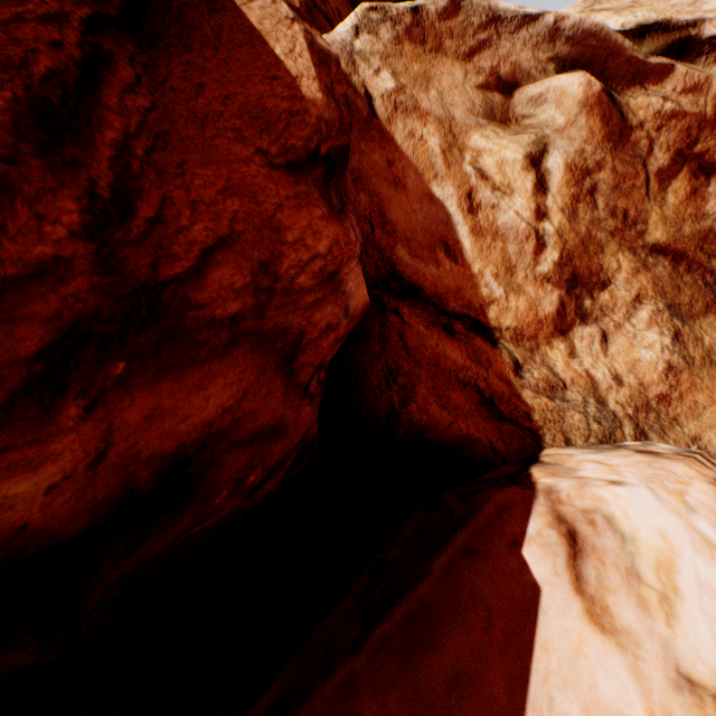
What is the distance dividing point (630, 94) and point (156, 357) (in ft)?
31.4

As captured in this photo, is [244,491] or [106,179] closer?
[106,179]

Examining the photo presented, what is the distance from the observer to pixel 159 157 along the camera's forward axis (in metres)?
2.92

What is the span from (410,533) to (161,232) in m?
4.30

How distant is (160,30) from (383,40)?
5027 mm

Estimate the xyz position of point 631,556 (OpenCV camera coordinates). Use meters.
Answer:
(3.05, 2.21, 3.99)

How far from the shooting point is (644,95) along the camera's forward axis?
695 centimetres

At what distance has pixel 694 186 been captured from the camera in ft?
24.1

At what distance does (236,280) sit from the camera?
2957 millimetres

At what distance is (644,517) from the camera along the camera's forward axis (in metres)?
4.30

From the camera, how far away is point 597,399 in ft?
23.5

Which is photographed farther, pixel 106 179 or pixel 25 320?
pixel 106 179

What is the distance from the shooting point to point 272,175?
11.1ft

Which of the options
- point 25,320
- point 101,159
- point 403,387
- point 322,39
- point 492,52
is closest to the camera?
point 25,320

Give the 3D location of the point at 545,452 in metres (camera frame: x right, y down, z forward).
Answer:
(3.39, 1.71, 6.47)

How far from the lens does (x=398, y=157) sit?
6.61 meters

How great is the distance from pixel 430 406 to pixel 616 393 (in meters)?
4.07

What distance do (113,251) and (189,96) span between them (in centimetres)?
177

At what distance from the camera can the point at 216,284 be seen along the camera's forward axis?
2.85m

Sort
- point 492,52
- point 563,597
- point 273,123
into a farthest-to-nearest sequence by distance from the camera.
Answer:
1. point 492,52
2. point 563,597
3. point 273,123

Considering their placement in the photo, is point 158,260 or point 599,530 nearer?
point 158,260

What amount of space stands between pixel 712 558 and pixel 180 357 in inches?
234

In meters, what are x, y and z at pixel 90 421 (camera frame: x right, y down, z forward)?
(-1.75, 0.41, 2.33)
